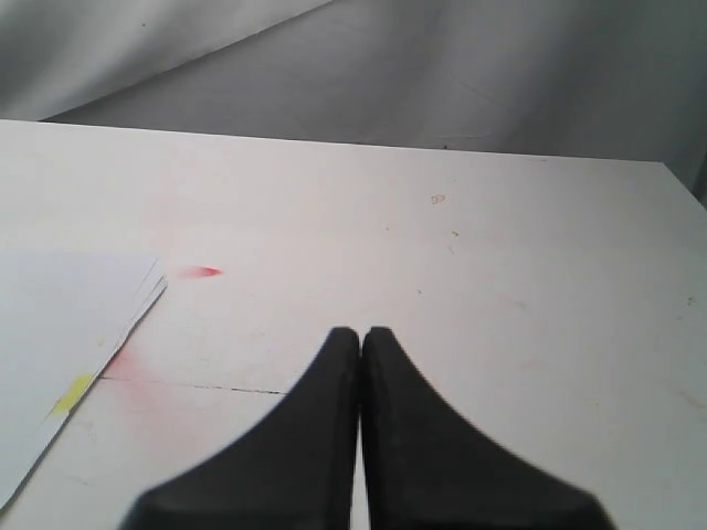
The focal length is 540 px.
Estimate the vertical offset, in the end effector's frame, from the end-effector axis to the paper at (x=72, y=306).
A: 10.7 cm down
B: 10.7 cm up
A
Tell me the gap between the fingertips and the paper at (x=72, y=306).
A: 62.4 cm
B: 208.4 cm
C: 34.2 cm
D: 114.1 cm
C
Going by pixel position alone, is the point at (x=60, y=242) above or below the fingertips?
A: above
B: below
A
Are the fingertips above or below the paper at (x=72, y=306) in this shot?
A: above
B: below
B
